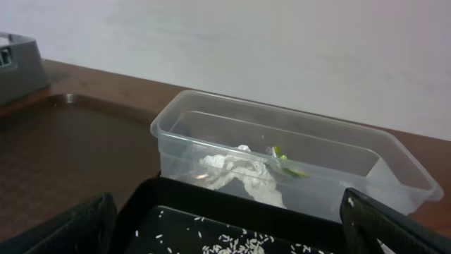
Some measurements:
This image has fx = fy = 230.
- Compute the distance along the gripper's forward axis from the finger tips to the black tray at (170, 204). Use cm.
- 14.3 cm
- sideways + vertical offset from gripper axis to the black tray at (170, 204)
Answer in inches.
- 2.6 in left, 5.3 in down
